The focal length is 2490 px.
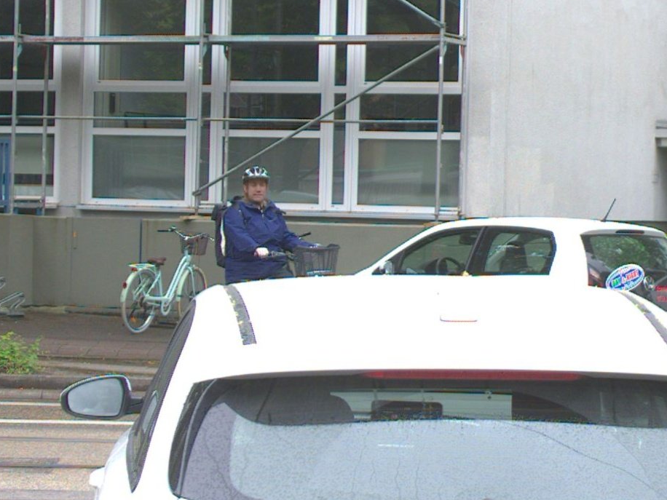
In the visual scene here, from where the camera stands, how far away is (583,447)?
16.2 ft

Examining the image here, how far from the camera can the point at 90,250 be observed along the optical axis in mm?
30175

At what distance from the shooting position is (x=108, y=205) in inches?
1236

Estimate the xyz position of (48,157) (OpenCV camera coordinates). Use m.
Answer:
(-3.67, -1.18, 32.17)

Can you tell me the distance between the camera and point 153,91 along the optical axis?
31276 millimetres

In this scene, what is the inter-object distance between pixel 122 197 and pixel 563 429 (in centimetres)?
2628

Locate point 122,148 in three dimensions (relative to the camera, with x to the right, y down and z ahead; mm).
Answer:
(-2662, -1282, 31539)

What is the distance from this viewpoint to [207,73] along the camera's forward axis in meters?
33.9

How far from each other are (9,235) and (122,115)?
2.65 meters

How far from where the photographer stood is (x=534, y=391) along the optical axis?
519 cm

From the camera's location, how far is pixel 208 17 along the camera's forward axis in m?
33.8

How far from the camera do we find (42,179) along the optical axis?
31.9 m

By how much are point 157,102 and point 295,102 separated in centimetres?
410

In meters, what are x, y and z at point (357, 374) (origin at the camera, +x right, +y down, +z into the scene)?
(0.05, 0.26, 5.23)

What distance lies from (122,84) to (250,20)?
6.42 ft

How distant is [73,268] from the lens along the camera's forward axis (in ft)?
99.4
